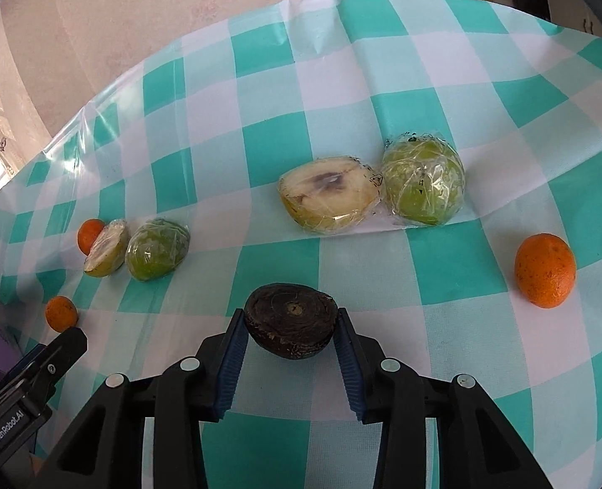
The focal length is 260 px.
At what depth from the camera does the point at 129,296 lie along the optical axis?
18.2 cm

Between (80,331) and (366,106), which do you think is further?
(366,106)

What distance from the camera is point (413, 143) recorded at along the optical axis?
0.143 metres

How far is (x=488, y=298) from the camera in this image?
113 millimetres

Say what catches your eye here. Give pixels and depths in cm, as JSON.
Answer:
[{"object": "checked worktop", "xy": [373, 268], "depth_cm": 14.7}]

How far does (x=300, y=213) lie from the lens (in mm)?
150

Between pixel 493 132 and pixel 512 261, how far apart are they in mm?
101

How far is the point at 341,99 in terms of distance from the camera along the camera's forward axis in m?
0.186

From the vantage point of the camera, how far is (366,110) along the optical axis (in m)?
0.181

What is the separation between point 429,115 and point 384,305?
14.8 cm

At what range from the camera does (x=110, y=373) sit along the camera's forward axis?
0.442 ft

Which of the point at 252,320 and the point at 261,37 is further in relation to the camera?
the point at 261,37

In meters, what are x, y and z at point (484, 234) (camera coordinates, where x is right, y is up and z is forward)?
(0.121, 0.008, 0.139)

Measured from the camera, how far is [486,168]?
14.1 cm

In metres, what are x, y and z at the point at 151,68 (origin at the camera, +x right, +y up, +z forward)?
(-0.169, 0.206, 0.207)

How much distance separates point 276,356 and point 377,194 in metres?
0.109

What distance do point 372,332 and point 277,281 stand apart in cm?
6.6

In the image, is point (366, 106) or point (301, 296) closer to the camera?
point (301, 296)
